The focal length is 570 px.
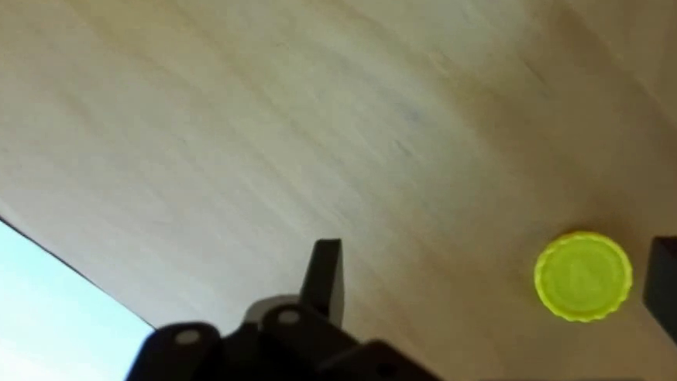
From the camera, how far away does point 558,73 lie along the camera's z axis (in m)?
0.178

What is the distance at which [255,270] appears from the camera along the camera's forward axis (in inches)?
8.50

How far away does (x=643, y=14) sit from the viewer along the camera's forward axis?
16.9cm

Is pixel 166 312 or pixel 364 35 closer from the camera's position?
pixel 364 35

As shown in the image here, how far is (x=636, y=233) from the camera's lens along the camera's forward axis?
0.185 m

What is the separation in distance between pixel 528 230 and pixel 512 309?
3.0 centimetres

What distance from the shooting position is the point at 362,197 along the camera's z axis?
20.1cm

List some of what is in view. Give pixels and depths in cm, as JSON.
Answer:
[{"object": "yellow disc", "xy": [584, 276], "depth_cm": 18.7}]

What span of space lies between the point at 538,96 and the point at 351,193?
2.83 inches

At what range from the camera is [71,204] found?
22.4 centimetres

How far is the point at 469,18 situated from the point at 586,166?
0.063 meters

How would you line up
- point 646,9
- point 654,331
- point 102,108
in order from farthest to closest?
point 102,108, point 654,331, point 646,9

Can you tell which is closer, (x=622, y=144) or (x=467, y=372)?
(x=622, y=144)

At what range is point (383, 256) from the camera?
0.672 feet

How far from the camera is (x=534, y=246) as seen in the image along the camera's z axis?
0.193 m

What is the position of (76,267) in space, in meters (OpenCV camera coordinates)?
(-0.100, 0.030, 0.230)

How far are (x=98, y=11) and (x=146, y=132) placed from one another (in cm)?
4.3

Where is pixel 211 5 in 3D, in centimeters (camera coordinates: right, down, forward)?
(-4.2, -6.2, 19.5)
